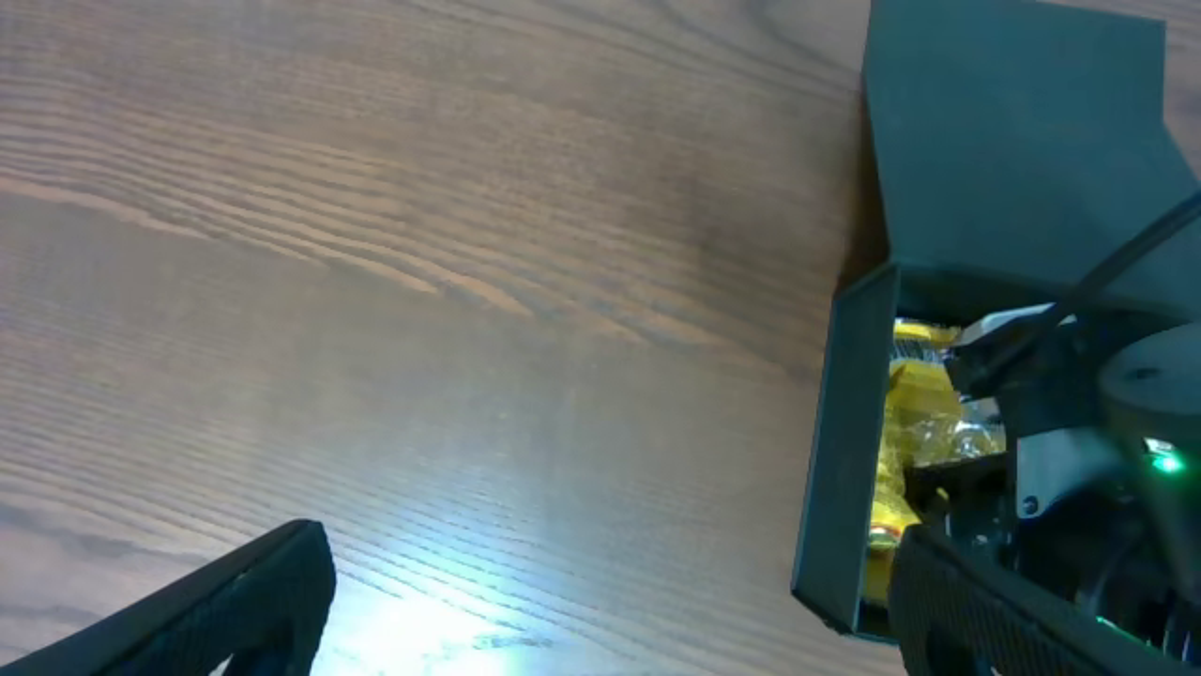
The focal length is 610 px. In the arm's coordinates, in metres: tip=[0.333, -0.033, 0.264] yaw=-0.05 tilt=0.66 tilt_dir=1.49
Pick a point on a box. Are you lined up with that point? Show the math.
Box: pixel (837, 451)
Spot straight below the gripper: (594, 486)
Gap right in the image ~ 0.132 m
Gap up in the image ~ 0.021 m
Image right, in the arm's axes = (cos(yaw), sin(yaw)) = (cos(-0.05), sin(-0.05)) = (0.999, -0.050)
Image up, in the arm's axes = (-sin(yaw), cos(yaw)) = (0.050, 0.999)
Move = gap right * image right + gap up * image up = 0.132 * (0.999, -0.050) + 0.021 * (0.050, 0.999) = (0.133, 0.014) m
Target = tip + move = (0.333, -0.033) + (0.133, 0.014) = (0.466, -0.019) m
Length of the move = sqrt(0.133**2 + 0.014**2) = 0.134 m
Lined up (within 0.02 m)? 0.134 >= 0.02, so no
